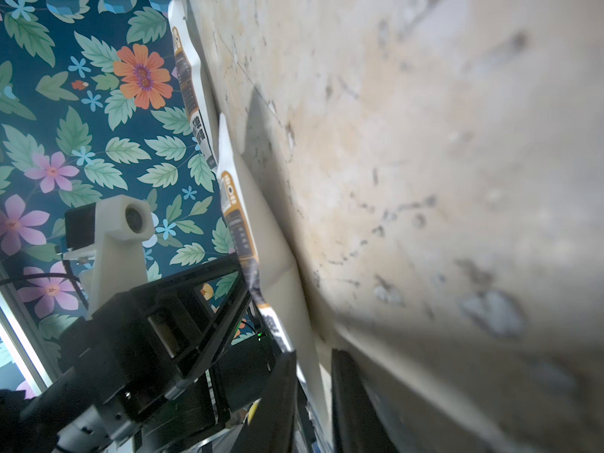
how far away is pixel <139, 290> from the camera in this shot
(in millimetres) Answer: 158 millimetres
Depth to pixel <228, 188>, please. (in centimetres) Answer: 9.2 centimetres
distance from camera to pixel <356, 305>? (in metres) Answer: 0.071 metres
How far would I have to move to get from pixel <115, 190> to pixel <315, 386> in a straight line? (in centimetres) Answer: 56.3 centimetres
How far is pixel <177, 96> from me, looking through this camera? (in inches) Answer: 20.2 inches
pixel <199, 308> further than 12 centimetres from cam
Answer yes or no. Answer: yes
